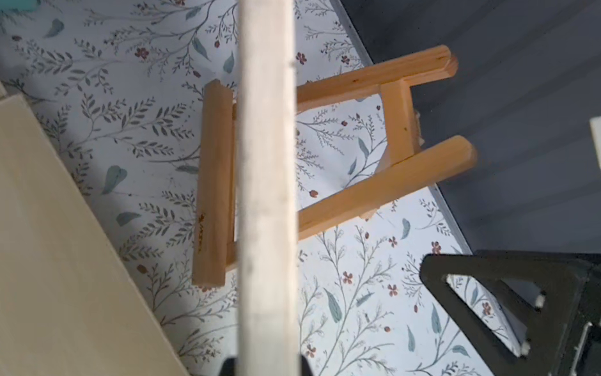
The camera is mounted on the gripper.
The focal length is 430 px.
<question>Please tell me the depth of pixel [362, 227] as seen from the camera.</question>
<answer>Approx. 53.6cm.</answer>
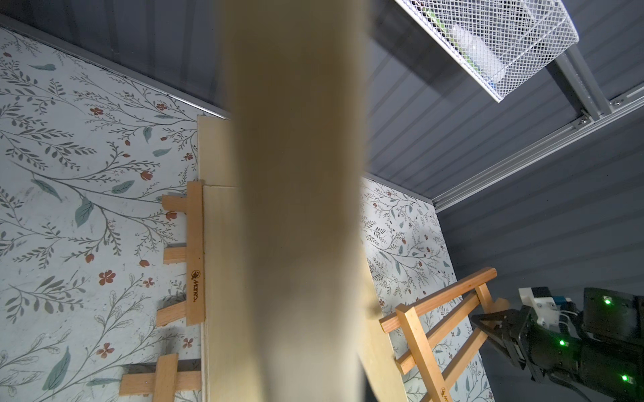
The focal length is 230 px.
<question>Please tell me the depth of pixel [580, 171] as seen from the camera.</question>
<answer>Approx. 56.2cm.</answer>
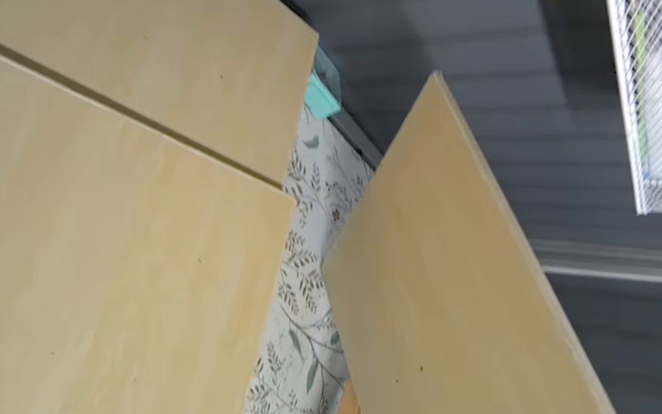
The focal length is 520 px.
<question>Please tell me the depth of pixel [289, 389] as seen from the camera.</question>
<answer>Approx. 58.7cm.</answer>
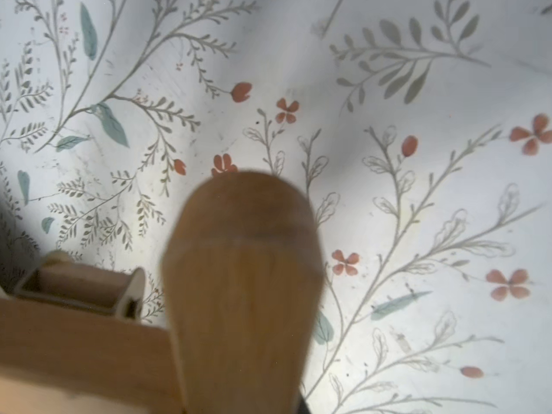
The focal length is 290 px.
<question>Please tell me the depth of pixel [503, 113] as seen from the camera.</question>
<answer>Approx. 11.8cm.</answer>
